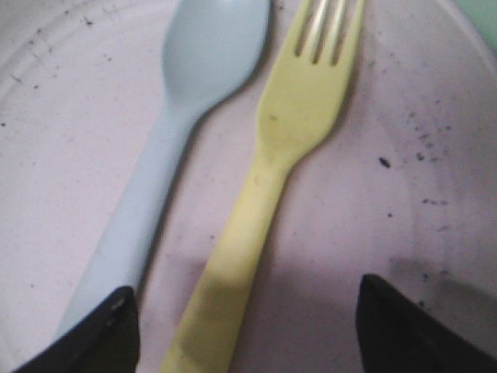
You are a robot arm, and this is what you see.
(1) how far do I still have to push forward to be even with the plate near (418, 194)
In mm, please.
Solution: 31mm ahead.
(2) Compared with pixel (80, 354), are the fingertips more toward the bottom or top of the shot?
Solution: The fingertips are nearer the top of the shot than pixel (80, 354).
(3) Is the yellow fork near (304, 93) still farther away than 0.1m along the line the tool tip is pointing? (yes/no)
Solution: No
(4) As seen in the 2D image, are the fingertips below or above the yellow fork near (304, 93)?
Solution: In the 2D image, the fingertips are below the yellow fork near (304, 93).
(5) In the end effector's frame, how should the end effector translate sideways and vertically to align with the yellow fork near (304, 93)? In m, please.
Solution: You'd move 0.016m right and 0.049m up.
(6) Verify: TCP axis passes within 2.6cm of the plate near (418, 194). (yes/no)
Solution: No
